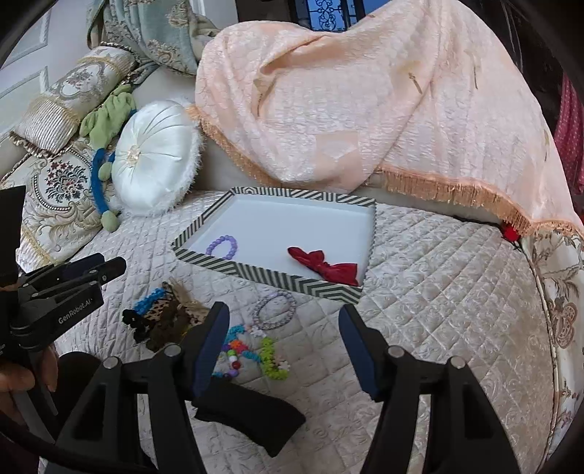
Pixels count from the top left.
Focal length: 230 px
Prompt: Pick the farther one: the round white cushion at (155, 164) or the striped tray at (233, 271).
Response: round white cushion

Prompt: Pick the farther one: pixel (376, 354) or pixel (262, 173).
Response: pixel (262, 173)

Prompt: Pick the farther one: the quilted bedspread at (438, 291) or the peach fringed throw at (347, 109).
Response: peach fringed throw

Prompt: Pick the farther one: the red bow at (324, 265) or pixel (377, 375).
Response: red bow at (324, 265)

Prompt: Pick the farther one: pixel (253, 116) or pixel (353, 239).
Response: pixel (253, 116)

